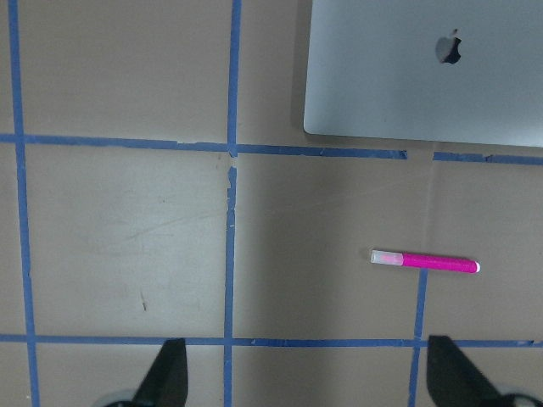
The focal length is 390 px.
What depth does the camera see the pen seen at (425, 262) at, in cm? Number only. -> 47.7
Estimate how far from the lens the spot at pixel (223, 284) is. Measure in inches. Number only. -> 18.9
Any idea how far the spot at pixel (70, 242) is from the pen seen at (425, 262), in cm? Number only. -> 42.5
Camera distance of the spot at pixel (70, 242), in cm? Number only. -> 46.5
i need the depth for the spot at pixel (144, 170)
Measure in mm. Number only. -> 454
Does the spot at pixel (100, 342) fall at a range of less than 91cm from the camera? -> yep
